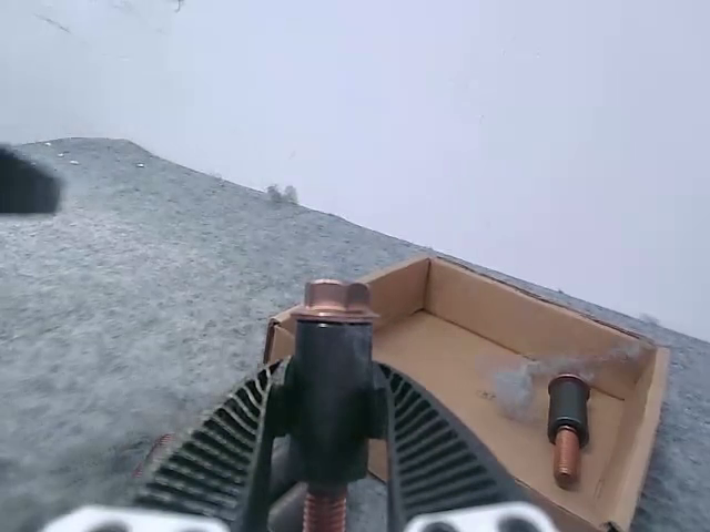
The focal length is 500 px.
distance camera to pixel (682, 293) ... 16 in
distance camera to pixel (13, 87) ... 32 in
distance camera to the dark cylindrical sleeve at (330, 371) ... 4 in
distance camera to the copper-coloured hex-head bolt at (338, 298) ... 5 in
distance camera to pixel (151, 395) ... 10 in
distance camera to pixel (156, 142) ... 27 in
